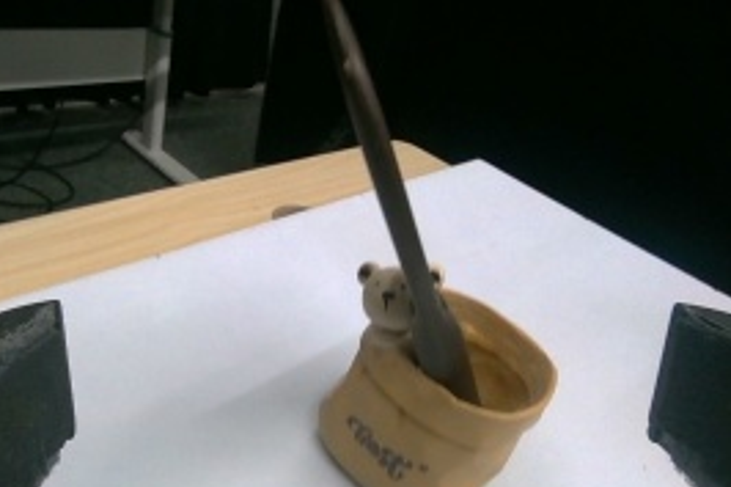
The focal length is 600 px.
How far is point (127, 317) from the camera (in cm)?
32.1
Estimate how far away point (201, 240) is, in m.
0.427
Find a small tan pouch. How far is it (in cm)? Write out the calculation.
Pixel: (421, 444)
Edge pixels: (362, 351), (506, 457)
Apparent size = sqrt((506 - 362)**2 + (457 - 351)**2) = 179 px
Actual size ~ 6.9 cm
Distance = focal length * actual size / apparent size = 600 * 6.9 / 179 = 23.1 cm
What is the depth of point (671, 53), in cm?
105.9
